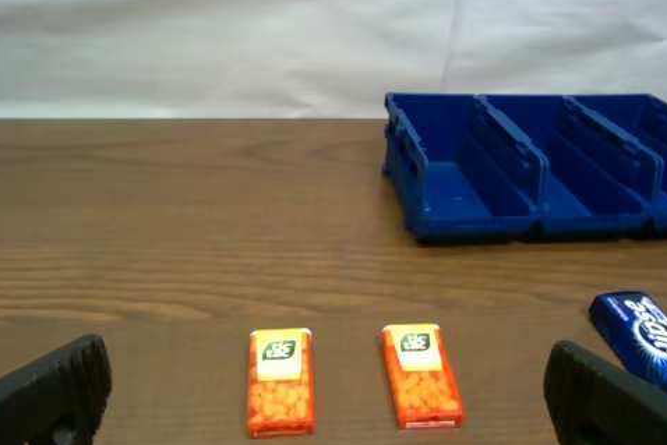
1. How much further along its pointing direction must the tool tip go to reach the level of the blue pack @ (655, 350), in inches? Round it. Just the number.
6
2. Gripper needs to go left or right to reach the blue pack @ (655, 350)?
right
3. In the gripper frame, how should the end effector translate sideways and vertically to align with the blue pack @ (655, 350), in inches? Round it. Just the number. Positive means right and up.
(8, -5)
